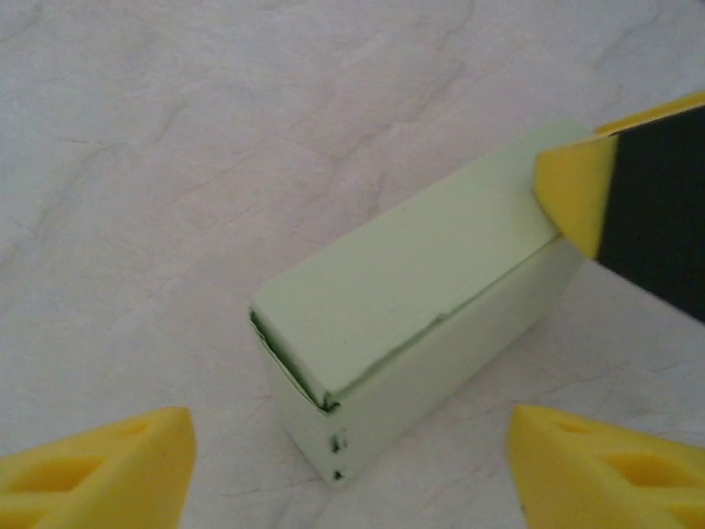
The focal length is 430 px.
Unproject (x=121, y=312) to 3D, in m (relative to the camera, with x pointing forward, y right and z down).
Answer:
(0.214, -0.112, 0.023)

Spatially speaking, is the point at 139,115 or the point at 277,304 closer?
the point at 277,304

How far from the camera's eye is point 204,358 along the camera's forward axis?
209mm

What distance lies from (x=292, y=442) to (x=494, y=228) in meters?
0.131

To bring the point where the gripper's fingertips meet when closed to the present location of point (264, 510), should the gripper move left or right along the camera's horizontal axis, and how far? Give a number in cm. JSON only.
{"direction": "left", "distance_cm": 3.5}

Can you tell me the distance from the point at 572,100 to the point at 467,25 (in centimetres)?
11.0

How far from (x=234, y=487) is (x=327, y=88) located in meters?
0.257

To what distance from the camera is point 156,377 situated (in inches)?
7.95

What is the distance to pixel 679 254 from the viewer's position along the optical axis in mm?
106

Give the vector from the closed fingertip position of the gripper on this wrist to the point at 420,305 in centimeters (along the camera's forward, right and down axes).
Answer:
(2.7, 2.0, -2.4)

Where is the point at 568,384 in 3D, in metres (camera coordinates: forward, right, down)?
(0.227, 0.118, 0.062)

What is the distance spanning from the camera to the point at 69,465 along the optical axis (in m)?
0.071

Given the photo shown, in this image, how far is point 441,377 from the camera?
6.49 inches

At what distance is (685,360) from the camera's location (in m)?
0.242

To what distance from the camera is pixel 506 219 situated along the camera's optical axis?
13.9 centimetres

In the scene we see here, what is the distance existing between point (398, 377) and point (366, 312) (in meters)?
0.023

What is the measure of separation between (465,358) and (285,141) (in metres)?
0.183

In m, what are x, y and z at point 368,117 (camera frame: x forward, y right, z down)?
(0.300, 0.015, -0.103)

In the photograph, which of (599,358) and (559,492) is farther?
(599,358)

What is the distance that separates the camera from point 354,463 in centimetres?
17.4

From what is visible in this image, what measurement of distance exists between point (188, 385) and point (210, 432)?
0.080 feet

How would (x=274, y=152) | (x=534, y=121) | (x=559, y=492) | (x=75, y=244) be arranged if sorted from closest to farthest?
(x=559, y=492) < (x=75, y=244) < (x=274, y=152) < (x=534, y=121)

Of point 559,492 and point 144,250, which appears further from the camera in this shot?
point 144,250

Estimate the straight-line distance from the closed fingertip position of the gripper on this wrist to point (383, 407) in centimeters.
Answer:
4.9

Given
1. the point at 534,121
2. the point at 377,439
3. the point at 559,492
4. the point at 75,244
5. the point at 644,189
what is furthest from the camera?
the point at 534,121

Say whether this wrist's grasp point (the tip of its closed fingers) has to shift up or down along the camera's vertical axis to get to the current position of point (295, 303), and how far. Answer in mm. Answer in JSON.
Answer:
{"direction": "up", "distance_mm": 25}

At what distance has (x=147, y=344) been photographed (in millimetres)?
209
